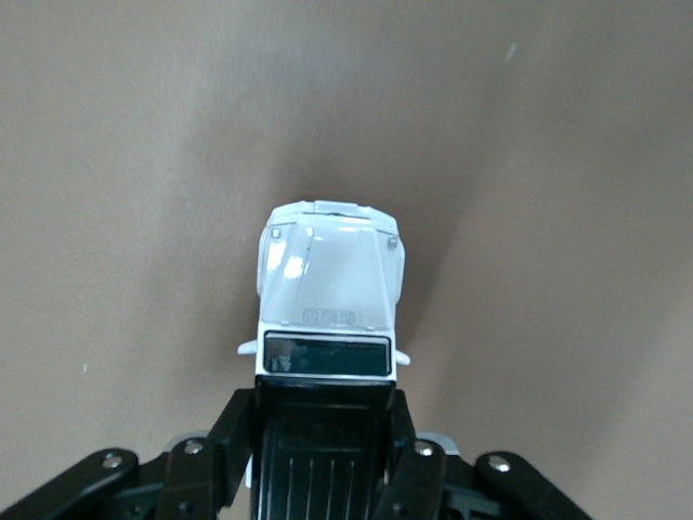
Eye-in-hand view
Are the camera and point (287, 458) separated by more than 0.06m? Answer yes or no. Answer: yes
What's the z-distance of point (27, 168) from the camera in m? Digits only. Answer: 0.170
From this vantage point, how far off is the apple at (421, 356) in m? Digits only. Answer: no apple in view
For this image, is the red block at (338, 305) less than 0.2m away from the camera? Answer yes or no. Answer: no red block in this image
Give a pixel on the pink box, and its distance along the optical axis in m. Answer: no pink box in this image
